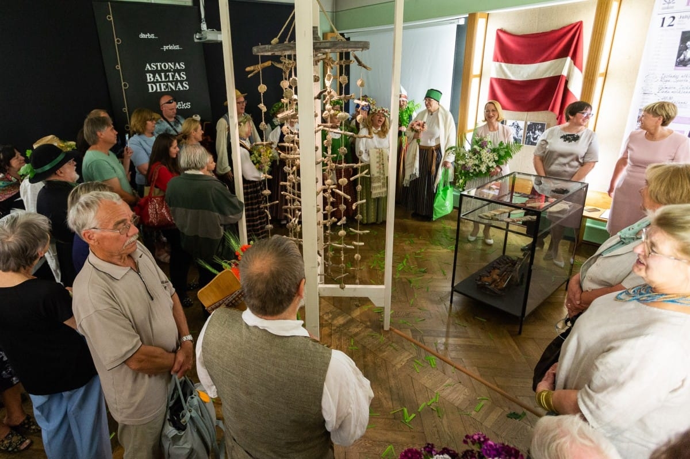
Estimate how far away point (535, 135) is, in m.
5.562
